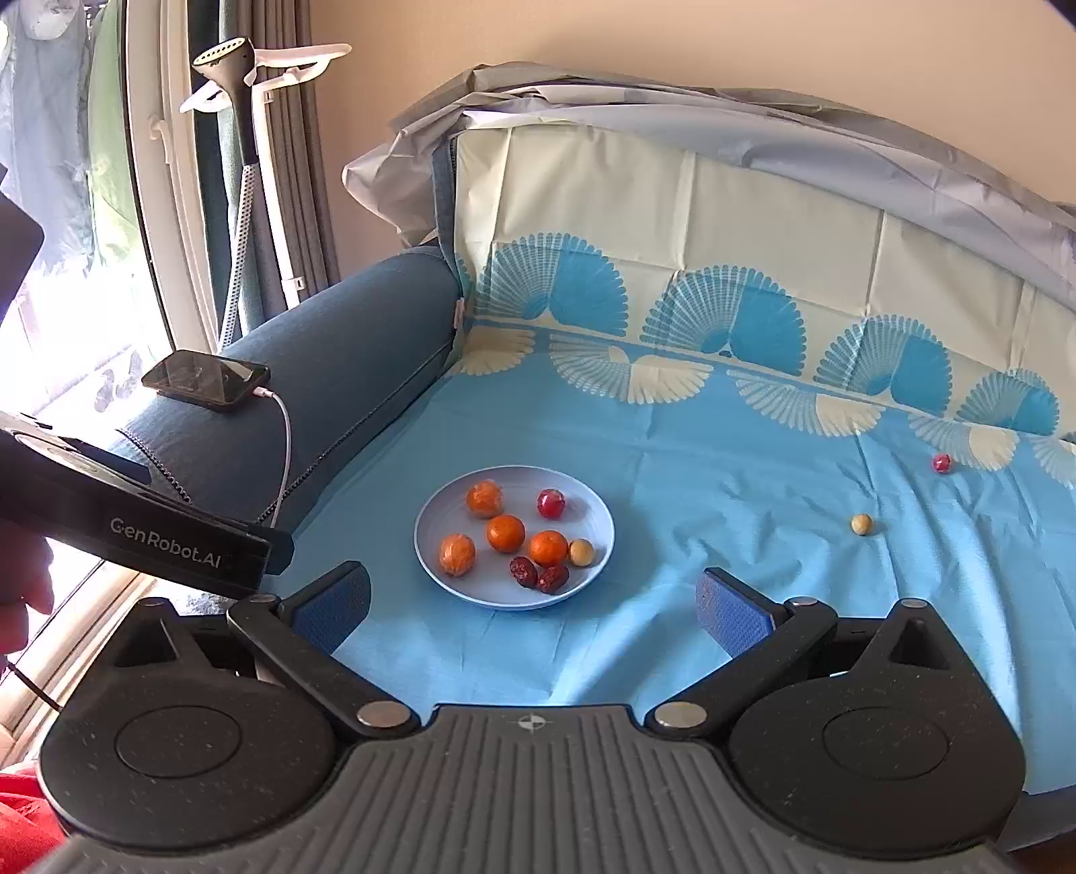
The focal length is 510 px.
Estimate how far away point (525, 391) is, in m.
0.75
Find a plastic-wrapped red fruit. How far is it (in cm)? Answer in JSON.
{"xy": [521, 569], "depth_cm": 45.4}
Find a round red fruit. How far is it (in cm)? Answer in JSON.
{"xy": [551, 502], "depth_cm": 52.3}
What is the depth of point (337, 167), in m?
1.00
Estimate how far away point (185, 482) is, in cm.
38.0
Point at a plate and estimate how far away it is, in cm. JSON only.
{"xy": [491, 587], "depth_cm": 45.3}
